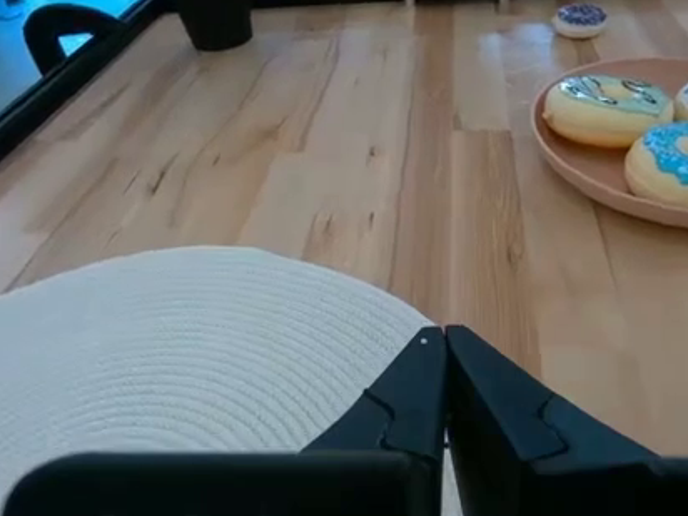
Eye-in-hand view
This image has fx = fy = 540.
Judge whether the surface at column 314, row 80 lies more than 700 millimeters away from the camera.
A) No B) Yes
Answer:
A) No
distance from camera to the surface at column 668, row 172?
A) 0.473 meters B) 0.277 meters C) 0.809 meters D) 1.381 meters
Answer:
B) 0.277 meters
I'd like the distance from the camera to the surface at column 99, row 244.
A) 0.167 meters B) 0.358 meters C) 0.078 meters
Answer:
B) 0.358 meters
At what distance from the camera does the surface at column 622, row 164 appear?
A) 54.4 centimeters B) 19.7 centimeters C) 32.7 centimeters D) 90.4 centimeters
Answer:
C) 32.7 centimeters
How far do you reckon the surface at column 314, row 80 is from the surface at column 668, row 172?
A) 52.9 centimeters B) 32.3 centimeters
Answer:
B) 32.3 centimeters
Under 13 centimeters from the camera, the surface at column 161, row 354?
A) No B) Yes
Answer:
A) No
